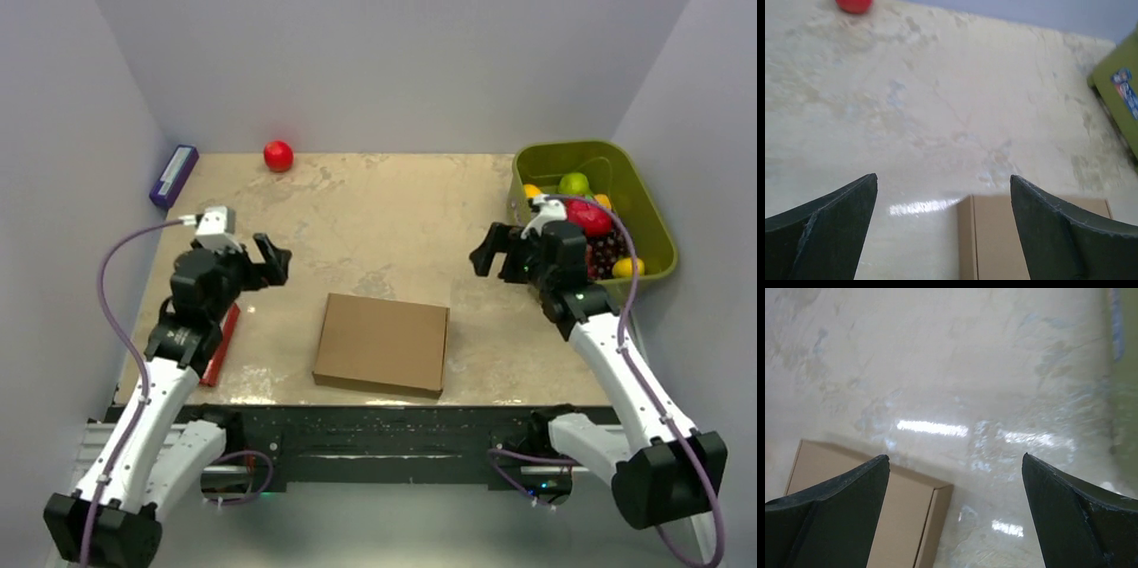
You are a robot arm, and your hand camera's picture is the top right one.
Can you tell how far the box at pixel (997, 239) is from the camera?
30.9 cm
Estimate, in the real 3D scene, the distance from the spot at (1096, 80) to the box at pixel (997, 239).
51.5 cm
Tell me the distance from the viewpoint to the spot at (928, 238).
34.1 cm
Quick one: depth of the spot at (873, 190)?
14.1 cm
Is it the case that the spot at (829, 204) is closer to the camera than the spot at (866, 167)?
Yes
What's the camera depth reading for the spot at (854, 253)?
11.3 cm
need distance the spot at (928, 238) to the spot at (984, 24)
52.8 cm
